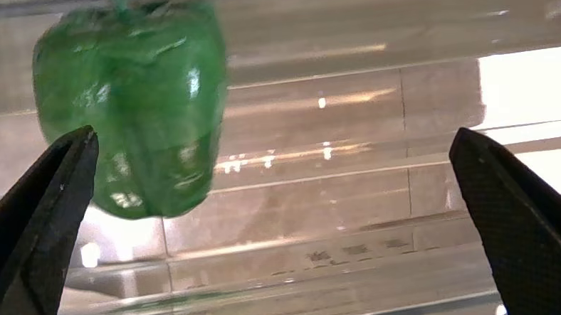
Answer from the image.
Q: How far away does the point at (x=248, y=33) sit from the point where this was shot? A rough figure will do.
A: Depth: 0.31 metres.
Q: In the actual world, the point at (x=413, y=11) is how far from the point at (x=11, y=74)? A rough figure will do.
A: Somewhere around 0.27 metres.
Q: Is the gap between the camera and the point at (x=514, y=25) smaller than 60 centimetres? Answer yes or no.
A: Yes
